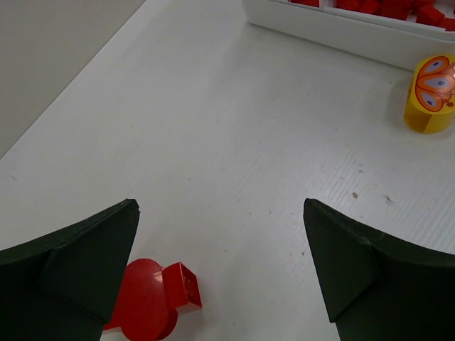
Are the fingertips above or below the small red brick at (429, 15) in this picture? below
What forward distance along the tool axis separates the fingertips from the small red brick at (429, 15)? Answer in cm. 21.1 centimetres
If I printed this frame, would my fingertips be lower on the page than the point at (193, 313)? no
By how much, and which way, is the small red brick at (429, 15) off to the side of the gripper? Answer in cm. 20.4 centimetres to the right
